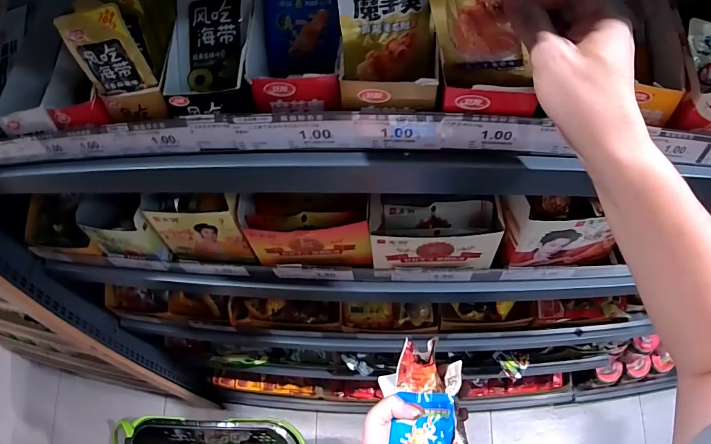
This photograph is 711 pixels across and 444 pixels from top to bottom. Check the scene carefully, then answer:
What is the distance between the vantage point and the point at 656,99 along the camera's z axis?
28.7 centimetres

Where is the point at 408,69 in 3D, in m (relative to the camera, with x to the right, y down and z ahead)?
(0.039, -0.121, 0.322)

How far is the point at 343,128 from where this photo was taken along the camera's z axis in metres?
0.325

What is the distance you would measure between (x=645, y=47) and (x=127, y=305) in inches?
38.56

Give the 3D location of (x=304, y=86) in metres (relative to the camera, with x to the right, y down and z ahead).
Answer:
(-0.041, -0.103, 0.316)

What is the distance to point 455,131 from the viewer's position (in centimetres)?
31.5

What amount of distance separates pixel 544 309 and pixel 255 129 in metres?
0.598

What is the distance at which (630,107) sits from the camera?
0.208 m

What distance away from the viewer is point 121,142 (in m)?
0.343

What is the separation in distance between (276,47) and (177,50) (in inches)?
3.47

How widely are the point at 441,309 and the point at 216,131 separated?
0.545 m

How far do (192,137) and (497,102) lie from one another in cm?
24.7

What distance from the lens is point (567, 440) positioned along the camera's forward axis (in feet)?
3.767

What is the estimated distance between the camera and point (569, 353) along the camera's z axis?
3.124 feet

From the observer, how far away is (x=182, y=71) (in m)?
0.327

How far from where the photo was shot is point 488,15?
256 mm

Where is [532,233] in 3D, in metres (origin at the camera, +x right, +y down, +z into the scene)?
(0.197, 0.014, 0.450)
